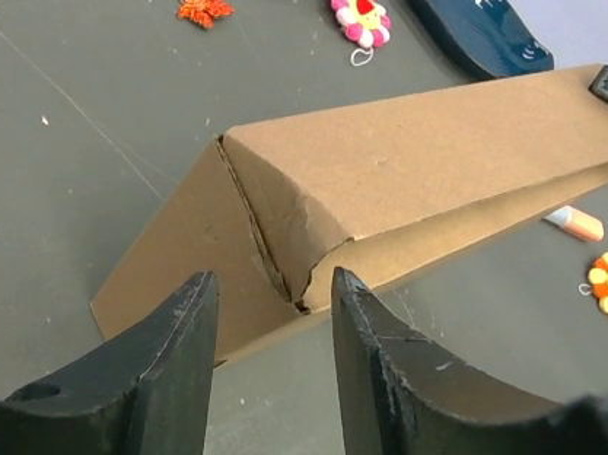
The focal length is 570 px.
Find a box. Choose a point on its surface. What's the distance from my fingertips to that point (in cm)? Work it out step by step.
Where the fingertips would meet: at (271, 285), depth ~ 14.9 cm
Box: at (379, 188), depth ~ 17.3 cm
Forward = object depth - fingertip depth = 17.3 - 14.9 = 2.4 cm
Right of the fingertips ~ 3.3 cm
Down from the fingertips ~ -2.6 cm
Total distance = sqrt(forward**2 + right**2 + down**2) = sqrt(2.4**2 + 3.3**2 + (-2.6)**2) = 4.8 cm
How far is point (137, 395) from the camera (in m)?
0.070
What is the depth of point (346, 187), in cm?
16.8
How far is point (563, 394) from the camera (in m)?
0.449
